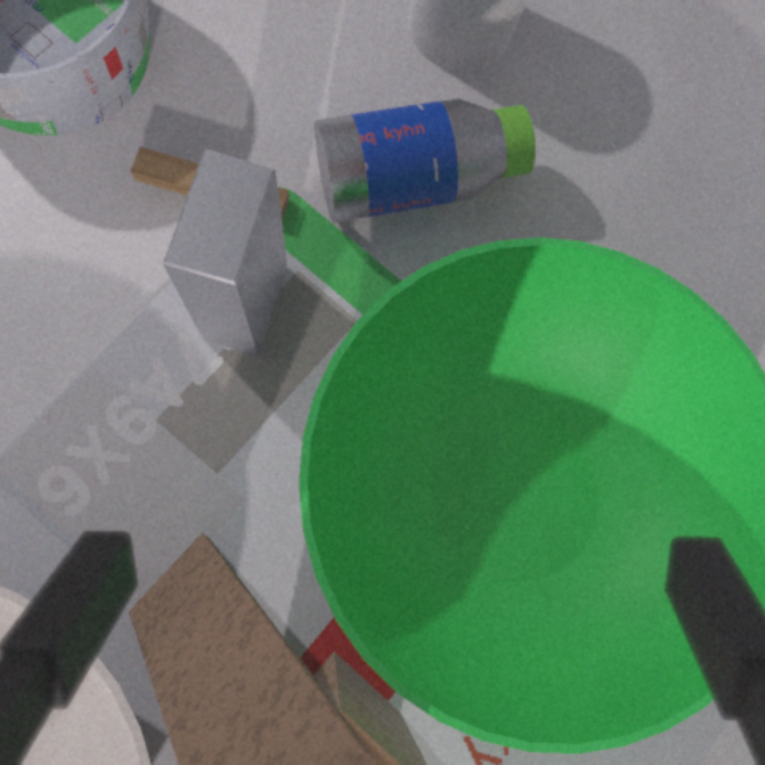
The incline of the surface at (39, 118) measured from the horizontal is 82°.
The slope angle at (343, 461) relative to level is 58°.
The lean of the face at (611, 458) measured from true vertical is 76°.
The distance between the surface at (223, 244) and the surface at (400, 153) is 10.2 cm.
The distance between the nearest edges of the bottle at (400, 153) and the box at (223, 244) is 2.5 cm.
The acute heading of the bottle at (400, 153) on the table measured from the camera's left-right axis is 12°.
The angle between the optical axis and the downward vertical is 13°.
